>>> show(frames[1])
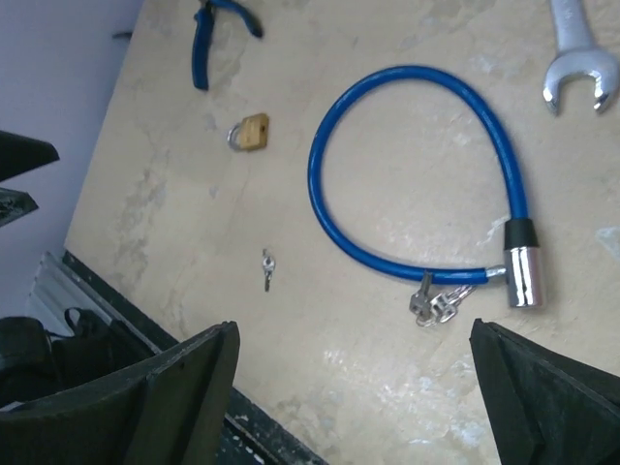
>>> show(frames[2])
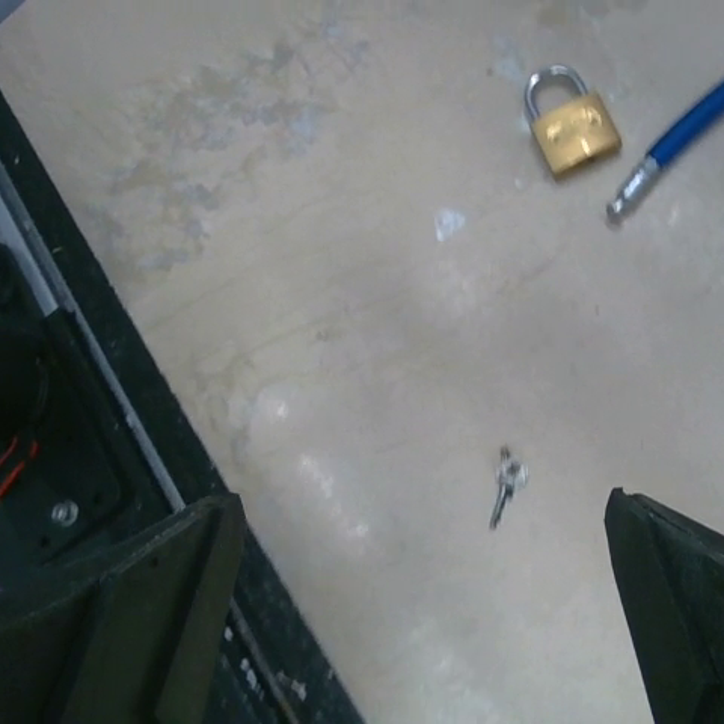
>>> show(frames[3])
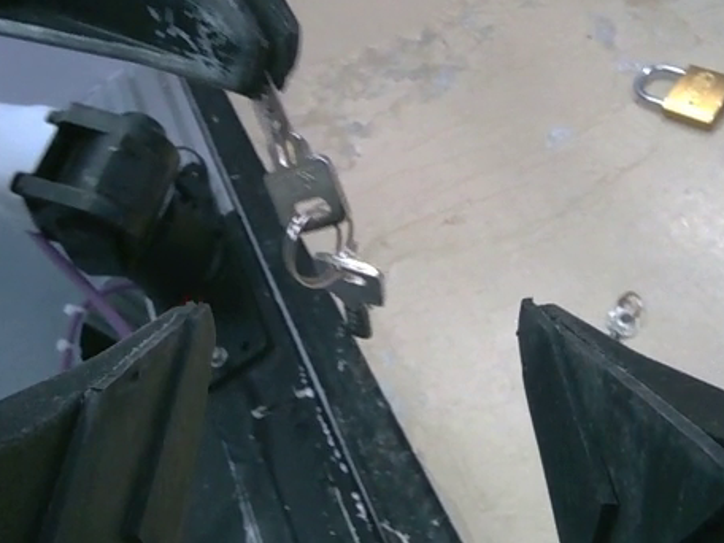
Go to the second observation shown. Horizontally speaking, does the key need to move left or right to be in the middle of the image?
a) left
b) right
a
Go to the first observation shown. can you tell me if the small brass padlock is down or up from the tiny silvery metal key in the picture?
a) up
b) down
a
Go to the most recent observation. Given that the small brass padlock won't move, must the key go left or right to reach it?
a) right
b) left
a
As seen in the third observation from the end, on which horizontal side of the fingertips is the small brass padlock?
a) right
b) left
b
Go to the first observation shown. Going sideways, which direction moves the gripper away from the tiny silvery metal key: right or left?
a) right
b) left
a
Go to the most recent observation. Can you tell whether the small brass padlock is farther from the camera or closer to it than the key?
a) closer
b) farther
b
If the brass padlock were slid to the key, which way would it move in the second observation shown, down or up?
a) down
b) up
a
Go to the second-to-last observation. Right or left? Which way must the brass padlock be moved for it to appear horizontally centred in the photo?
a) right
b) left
b
